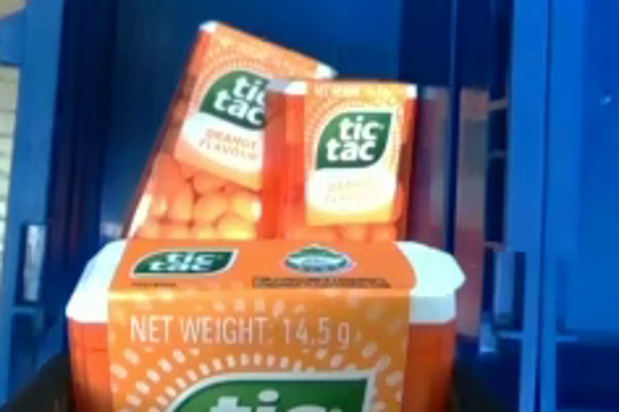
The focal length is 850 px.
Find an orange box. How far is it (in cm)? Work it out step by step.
Location: (342, 122)
Edges: (267, 156), (411, 164)
Size in pixels = sqrt((411 - 267)^2 + (164 - 156)^2) = 144 px
Actual size ≈ 3.2 cm
Depth = focal length * actual size / size in pixels = 850 * 3.2 / 144 = 18.9 cm
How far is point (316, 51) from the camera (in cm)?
23.3
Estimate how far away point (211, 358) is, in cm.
7.7
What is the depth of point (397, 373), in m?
0.077
